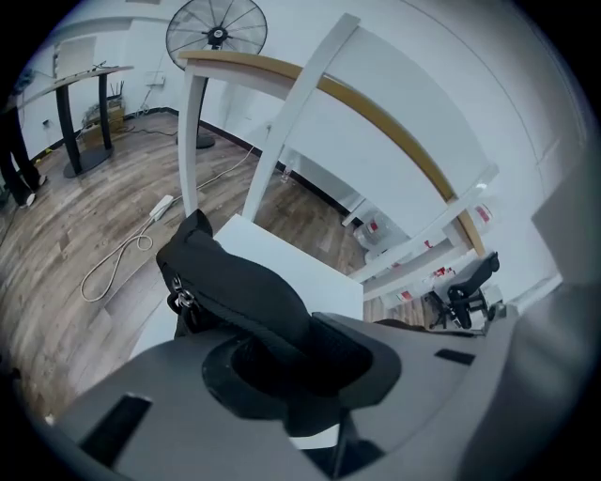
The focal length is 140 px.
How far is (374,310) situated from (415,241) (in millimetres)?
962

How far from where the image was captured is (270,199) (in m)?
1.126

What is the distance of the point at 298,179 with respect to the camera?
4.834 feet

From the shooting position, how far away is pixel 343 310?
0.314 meters

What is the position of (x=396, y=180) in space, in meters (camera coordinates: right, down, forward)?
(0.163, -0.103, 0.201)

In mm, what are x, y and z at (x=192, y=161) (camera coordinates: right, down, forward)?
(-428, -320, 437)

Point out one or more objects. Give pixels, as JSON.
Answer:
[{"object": "bag", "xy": [236, 282]}]

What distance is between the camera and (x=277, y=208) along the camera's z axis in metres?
1.101

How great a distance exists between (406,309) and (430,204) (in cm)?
149.6

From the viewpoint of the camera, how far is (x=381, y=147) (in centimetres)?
17.7

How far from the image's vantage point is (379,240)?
121.7 cm

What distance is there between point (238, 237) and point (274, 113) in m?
1.516

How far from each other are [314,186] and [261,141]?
776 millimetres

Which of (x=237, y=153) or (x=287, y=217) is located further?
(x=237, y=153)

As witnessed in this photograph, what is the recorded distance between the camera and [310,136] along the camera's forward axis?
19.0 centimetres

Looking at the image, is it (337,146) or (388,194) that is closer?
(337,146)

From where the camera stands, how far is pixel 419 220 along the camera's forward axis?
0.756 ft

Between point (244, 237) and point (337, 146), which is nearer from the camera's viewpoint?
point (337, 146)
